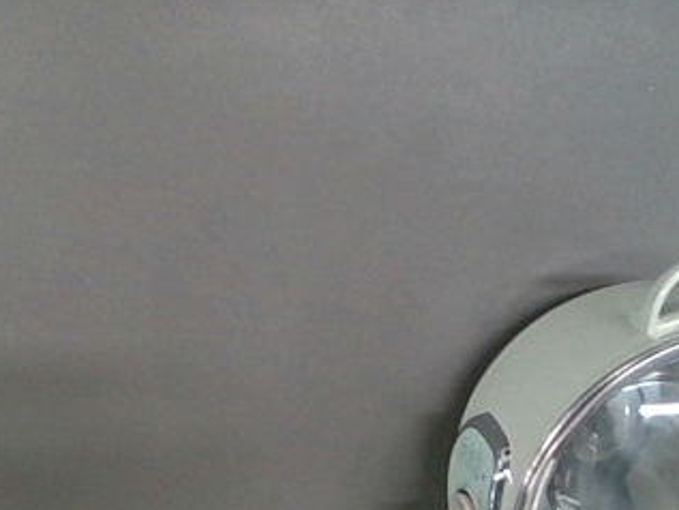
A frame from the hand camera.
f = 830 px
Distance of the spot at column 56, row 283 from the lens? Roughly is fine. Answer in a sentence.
It's 54 cm away.

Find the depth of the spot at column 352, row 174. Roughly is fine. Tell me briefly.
56 cm from the camera.

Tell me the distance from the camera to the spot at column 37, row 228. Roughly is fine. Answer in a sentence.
The depth is 53 cm.

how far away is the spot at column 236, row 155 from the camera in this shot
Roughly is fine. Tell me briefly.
Maybe 54 cm.

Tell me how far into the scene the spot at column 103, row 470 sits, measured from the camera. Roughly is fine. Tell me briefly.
Estimated at 56 cm.

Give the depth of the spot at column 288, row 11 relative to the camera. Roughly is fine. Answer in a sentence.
It's about 53 cm away.

